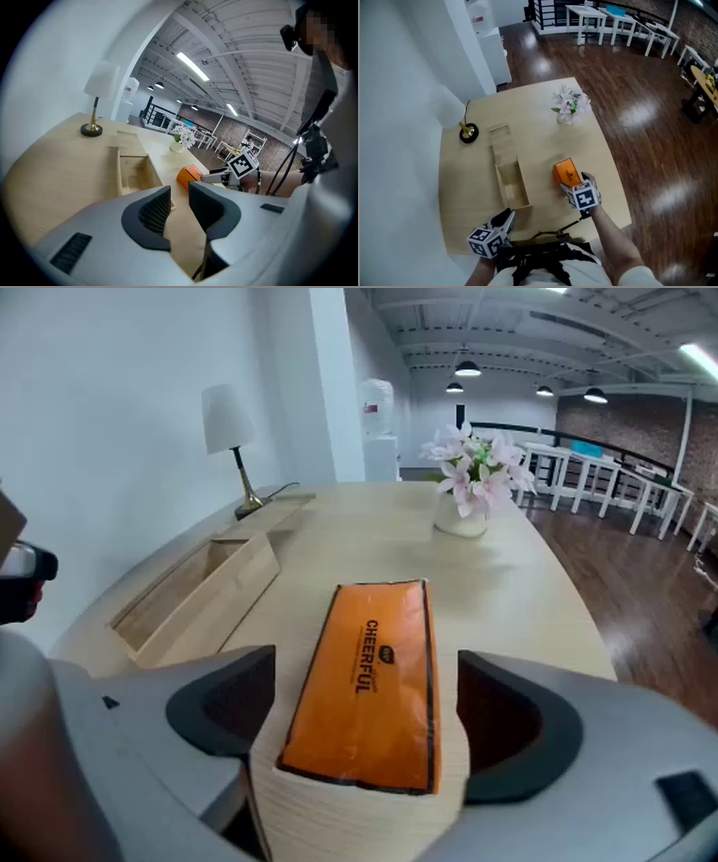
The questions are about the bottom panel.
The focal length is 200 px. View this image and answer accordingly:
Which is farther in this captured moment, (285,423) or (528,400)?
(528,400)

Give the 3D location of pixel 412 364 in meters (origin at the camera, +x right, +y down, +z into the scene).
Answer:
(1.181, -4.814, 3.220)

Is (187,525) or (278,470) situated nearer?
(187,525)

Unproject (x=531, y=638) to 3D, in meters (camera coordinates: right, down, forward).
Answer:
(0.186, 0.074, 0.181)

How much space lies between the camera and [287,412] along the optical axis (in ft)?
2.78

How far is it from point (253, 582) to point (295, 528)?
22.3cm

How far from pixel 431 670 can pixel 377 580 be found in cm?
18.6

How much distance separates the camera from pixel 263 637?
0.24 m

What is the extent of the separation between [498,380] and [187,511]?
5.95m

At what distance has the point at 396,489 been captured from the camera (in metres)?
0.59

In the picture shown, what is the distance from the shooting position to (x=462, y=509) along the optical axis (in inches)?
11.14

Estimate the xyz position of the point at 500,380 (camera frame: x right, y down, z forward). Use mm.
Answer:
(3174, -4289, 2801)

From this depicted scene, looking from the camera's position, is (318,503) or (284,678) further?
(318,503)

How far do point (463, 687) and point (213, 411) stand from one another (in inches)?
26.77

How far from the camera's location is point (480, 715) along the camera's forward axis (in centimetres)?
6.0

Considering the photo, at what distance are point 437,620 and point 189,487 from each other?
0.83m

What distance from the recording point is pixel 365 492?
60.0cm

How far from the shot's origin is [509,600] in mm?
225

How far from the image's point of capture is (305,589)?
29.9 centimetres

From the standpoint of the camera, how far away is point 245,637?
0.24 m

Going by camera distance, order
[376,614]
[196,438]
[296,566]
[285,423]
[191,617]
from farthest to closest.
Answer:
[285,423] → [196,438] → [296,566] → [191,617] → [376,614]

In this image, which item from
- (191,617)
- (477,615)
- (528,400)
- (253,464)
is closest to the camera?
(191,617)

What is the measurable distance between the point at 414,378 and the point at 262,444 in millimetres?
5041
